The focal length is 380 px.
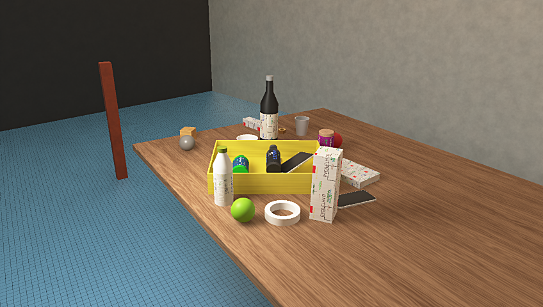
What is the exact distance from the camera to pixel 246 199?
1.061 metres

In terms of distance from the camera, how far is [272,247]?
3.200ft

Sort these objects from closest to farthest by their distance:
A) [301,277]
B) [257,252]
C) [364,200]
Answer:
1. [301,277]
2. [257,252]
3. [364,200]

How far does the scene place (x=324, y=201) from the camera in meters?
1.061

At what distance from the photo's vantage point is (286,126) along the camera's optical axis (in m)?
1.871

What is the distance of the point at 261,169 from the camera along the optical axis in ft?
4.597

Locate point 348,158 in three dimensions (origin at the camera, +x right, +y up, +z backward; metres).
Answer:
(0.308, -0.022, -1.512)

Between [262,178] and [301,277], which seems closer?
[301,277]

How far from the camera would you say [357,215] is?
112.5cm

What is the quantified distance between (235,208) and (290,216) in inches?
6.14

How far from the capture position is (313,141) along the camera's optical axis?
148.6 centimetres

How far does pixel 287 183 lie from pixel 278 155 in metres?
0.137

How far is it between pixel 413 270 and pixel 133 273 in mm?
1447

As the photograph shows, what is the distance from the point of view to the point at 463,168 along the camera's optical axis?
144.7 centimetres

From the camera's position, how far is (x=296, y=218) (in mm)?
1076

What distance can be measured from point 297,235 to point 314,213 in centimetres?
9.5

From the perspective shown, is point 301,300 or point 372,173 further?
point 372,173

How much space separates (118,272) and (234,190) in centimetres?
103.0

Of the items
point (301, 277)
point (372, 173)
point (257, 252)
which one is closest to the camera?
point (301, 277)

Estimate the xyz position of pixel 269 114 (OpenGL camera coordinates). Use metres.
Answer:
(-0.009, 0.159, -1.541)

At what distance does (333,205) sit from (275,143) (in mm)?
490

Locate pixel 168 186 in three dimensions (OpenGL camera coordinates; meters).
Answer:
(-0.359, -0.114, -1.304)

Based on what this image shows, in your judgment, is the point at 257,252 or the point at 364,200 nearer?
the point at 257,252
